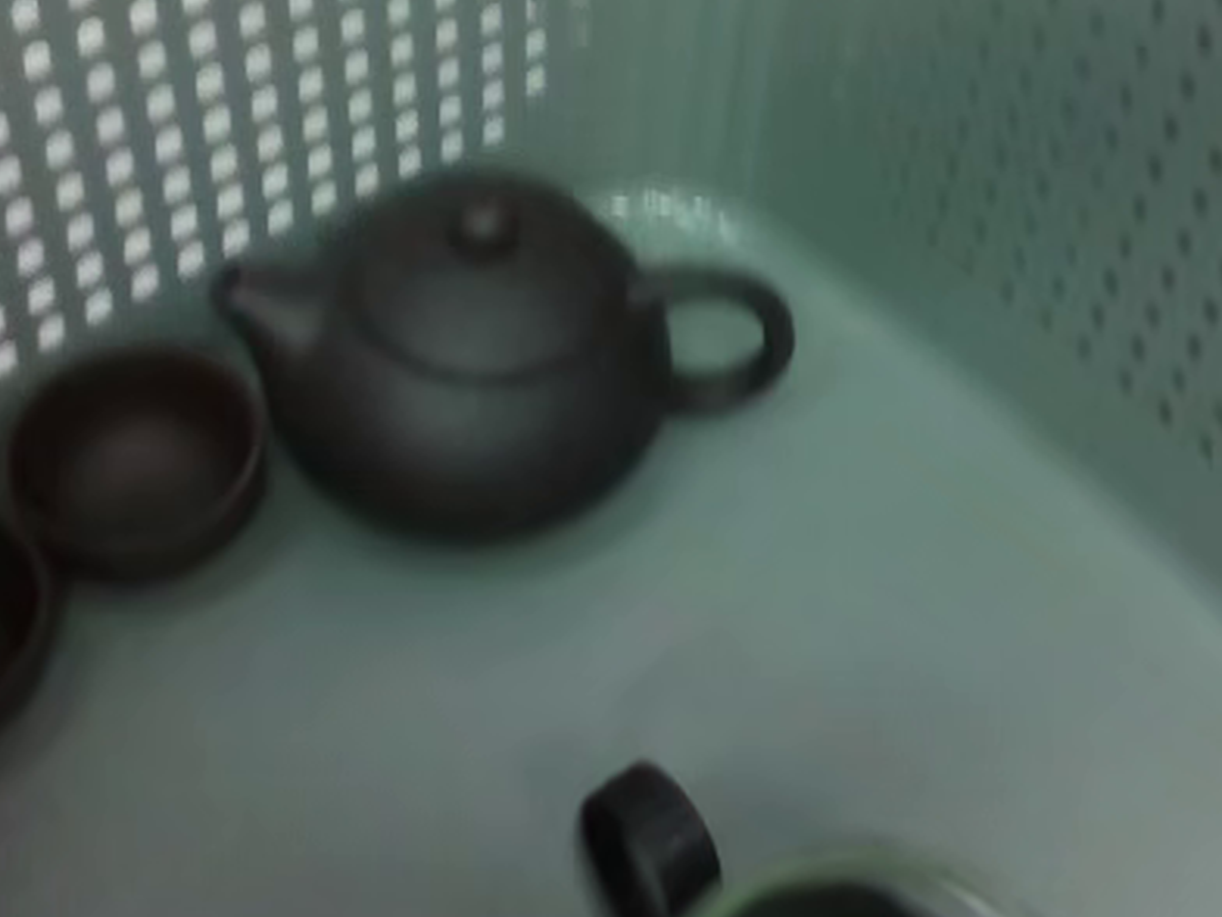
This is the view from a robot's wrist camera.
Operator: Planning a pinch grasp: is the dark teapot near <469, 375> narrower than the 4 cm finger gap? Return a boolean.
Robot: False
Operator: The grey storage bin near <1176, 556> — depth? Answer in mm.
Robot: Approximately 399 mm.
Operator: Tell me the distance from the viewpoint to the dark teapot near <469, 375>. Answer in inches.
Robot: 14.0 in, roughly.
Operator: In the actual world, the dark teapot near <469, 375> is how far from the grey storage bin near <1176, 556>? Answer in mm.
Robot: Around 156 mm, point to point.
